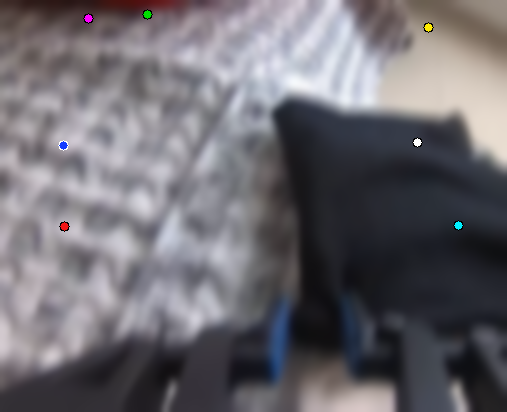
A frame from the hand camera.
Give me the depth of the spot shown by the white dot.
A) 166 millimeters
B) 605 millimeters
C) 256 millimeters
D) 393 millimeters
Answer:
C
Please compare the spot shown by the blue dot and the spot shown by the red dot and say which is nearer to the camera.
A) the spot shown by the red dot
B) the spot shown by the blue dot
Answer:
A
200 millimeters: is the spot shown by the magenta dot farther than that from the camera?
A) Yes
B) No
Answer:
A
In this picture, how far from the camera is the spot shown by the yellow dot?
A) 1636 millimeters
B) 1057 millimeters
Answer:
A
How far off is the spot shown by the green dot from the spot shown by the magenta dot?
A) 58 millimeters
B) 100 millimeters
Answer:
A
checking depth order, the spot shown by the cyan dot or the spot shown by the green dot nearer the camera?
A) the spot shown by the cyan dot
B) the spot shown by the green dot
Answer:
A
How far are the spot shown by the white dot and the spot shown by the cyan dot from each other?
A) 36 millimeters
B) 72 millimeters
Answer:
B
